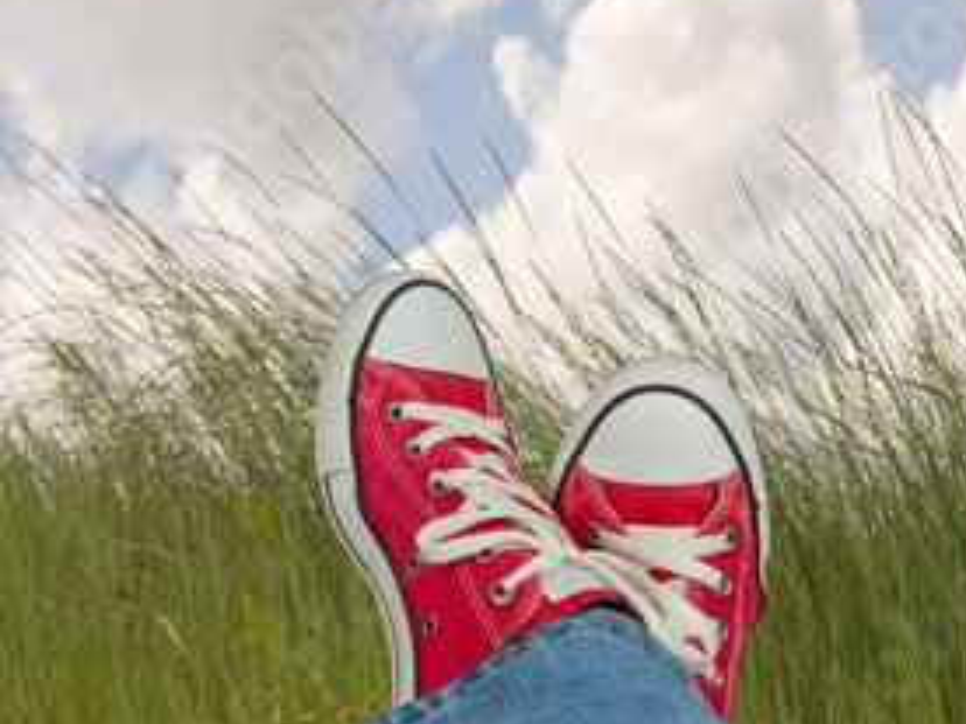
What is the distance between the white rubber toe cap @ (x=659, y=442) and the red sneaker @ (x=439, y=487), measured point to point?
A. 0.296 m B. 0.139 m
B.
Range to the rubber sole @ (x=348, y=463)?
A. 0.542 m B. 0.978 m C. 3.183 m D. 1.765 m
B.
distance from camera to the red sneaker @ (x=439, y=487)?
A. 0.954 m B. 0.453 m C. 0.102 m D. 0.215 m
A.
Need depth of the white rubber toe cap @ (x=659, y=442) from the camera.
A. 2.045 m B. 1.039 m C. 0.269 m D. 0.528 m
B.
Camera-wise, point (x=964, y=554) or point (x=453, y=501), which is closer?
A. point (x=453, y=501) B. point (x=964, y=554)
A.
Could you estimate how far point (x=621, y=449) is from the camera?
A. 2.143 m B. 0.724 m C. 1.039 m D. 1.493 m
C.
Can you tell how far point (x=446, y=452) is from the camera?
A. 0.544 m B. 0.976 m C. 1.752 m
B.
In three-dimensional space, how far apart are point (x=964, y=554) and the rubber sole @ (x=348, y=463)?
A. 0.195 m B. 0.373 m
B.
